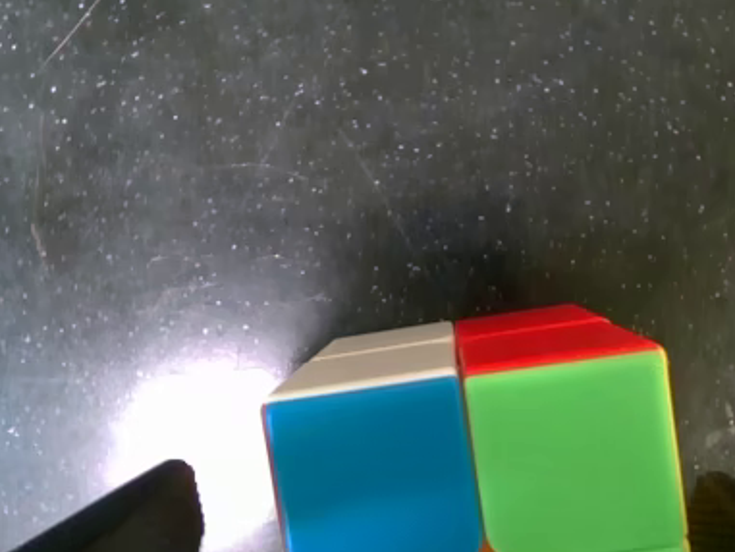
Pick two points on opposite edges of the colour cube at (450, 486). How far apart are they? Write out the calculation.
True size: about 4.8 cm
Endpoints: (279, 507), (677, 459)
Apparent size = sqrt((677 - 279)^2 + (507 - 459)^2) = 401 px
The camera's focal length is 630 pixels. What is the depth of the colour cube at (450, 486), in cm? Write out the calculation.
Depth = focal length * true size / apparent size = 630 * 4.8 / 401 = 7.5 cm
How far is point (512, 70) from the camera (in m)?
0.123
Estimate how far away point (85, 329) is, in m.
0.126
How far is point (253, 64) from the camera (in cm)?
12.4
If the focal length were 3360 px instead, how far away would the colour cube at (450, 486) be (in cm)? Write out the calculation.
Depth = focal length * true size / apparent size = 3360 * 4.8 / 401 = 40.2 cm
